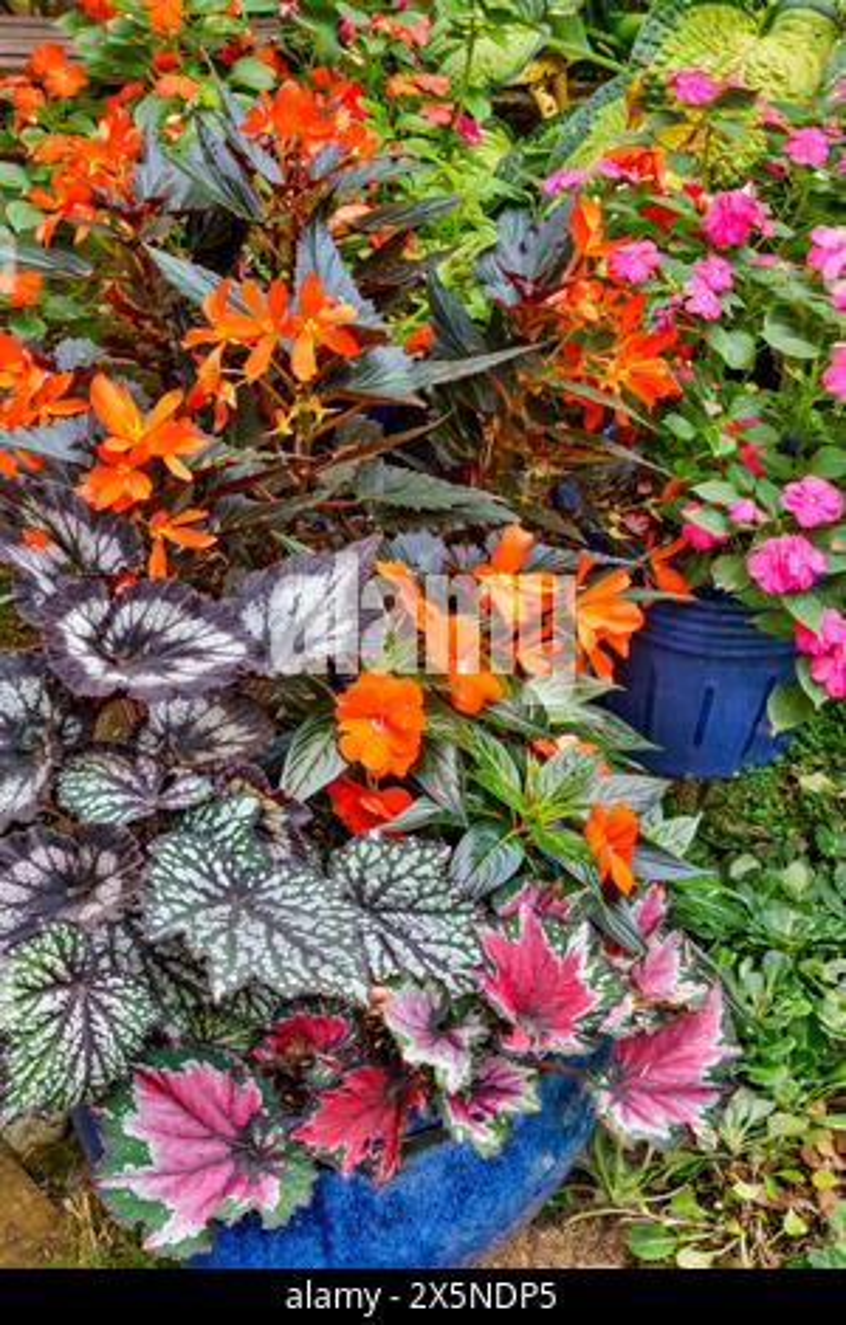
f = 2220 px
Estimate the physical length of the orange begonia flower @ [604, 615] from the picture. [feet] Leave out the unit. 0.3
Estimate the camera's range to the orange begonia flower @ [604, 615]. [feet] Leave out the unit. 5.2
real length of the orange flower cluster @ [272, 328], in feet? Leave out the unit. 0.4
